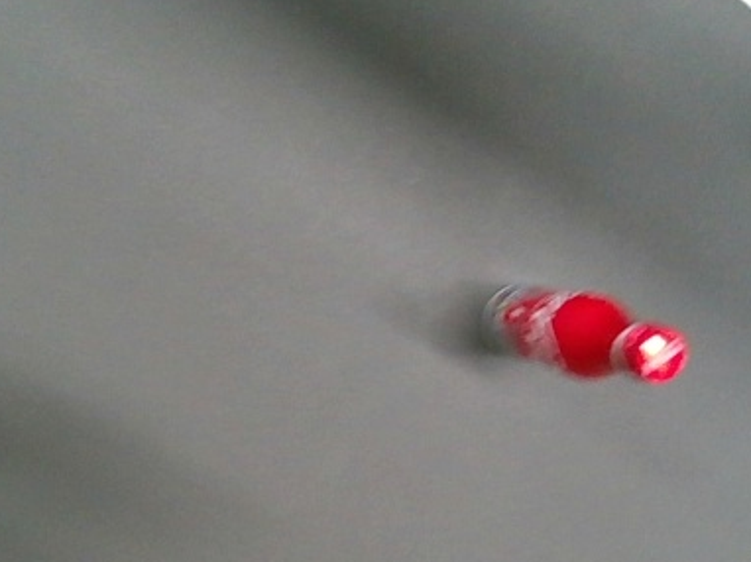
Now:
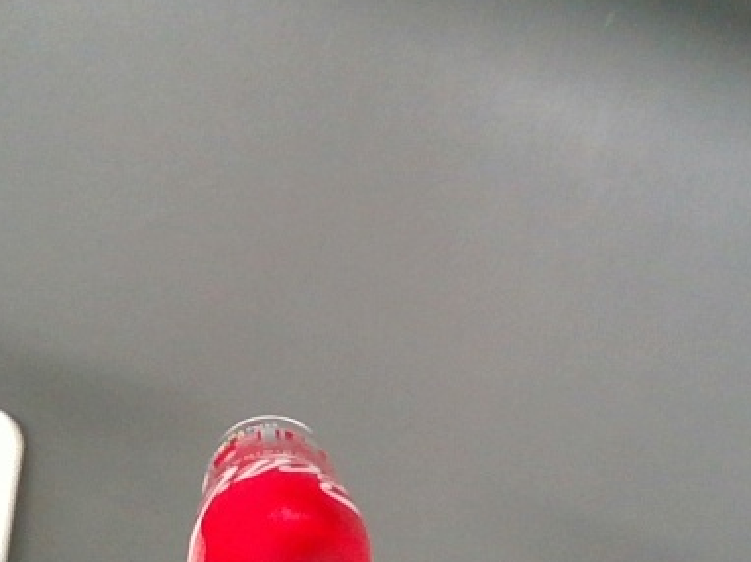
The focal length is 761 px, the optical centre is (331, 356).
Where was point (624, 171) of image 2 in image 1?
[152, 141]
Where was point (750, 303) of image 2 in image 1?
[287, 338]
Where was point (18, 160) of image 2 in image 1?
out of view
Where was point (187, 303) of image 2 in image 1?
out of view
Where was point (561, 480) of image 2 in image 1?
[23, 521]
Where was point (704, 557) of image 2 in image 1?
out of view
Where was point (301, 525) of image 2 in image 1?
moved
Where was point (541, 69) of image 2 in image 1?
out of view
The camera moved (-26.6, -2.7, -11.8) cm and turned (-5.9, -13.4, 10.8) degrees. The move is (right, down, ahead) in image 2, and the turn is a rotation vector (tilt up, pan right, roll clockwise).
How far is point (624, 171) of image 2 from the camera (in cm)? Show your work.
Match in image 1: (152, 141)
Lens distortion: small
With the camera's turn undone = (152, 141) rotated by (5.9, 13.4, -10.8) degrees = (285, 84)
Disparity in x = 285 − 624 = -339 px
Pixels from centre = 285 − 331 = -46 px
Depth = (focal length × move right − pixels from centre × move ahead) ÷ disparity = (761 × (-26.6) − (-46) × (-11.8)) ÷ (-339) = (-20242.6 − 542.8) ÷ (-339) = -20785.4 ÷ (-339) = 61.3 cm
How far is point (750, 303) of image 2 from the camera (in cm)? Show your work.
Match in image 1: (287, 338)
Lens distortion: small
With the camera's turn undone = (287, 338) rotated by (5.9, 13.4, -10.8) degrees = (456, 250)
Disparity in x = 456 − 750 = -294 px
Pixels from centre = 456 − 331 = 125 px
Depth = (focal length × move right − pixels from centre × move ahead) ÷ disparity = (761 × (-26.6) − 125 × (-11.8)) ÷ (-294) = (-20242.6 − (-1475)) ÷ (-294) = -18767.6 ÷ (-294) = 63.8 cm
